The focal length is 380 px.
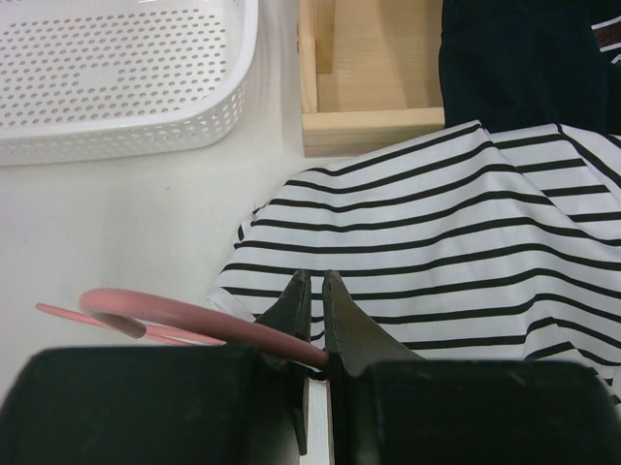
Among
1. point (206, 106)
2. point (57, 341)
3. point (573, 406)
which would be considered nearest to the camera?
point (573, 406)

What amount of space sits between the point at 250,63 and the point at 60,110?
227mm

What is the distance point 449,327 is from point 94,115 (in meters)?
0.39

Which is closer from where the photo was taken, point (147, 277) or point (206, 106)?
point (206, 106)

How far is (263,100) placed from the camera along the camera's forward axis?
0.39 m

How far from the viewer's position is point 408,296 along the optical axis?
0.27 m

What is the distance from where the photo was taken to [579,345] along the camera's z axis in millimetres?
250

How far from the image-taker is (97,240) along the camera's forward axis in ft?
1.13

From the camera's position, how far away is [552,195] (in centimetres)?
25.1

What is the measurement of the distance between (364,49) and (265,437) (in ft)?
1.38

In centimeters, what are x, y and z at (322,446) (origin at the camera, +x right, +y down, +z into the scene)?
(0.1, 4.1, 7.3)

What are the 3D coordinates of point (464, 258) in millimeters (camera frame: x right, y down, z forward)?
(101, 17, 258)

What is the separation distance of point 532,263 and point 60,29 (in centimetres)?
51.7

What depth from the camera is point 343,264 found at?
0.960 ft

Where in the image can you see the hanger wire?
[166, 312]

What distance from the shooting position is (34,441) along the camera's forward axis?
0.03 meters

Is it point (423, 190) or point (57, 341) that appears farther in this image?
point (57, 341)

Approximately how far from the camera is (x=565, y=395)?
0.103 ft
